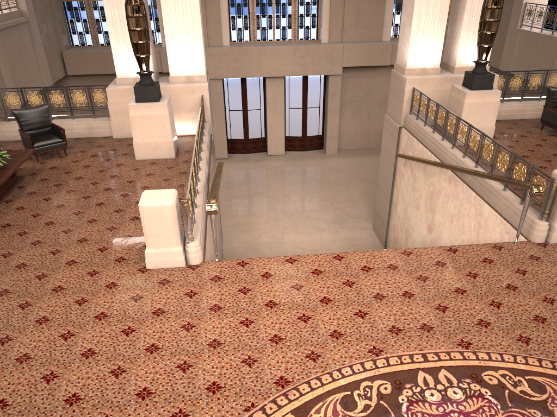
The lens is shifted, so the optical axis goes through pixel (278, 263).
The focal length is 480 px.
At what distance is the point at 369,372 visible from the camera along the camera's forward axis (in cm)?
410

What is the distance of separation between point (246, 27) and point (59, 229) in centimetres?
1199

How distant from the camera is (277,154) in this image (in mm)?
17291

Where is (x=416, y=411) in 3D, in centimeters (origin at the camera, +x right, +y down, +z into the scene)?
(108, 116, 374)

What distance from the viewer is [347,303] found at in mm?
4909

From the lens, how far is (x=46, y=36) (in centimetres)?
1382

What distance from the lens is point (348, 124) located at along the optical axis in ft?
57.1

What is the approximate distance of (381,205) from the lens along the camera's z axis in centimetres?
1167

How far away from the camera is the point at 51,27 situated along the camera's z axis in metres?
14.2

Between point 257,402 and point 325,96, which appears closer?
point 257,402

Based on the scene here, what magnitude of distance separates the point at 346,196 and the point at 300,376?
35.3 feet

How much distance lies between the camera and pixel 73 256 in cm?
578

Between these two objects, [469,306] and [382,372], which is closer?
[382,372]

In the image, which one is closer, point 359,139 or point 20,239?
point 20,239

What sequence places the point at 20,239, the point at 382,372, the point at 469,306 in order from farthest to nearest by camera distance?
the point at 20,239
the point at 469,306
the point at 382,372

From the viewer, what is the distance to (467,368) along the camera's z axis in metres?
4.12

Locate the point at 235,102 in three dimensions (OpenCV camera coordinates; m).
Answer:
(-1.49, -5.54, 16.47)

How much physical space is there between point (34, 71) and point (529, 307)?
44.6 feet

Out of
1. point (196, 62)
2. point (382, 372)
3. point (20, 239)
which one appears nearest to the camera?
point (382, 372)

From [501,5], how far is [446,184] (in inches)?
123

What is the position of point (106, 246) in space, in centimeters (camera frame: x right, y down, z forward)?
(-213, -21, 596)

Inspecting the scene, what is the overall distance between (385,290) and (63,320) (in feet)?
10.8

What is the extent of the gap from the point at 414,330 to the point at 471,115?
585 centimetres
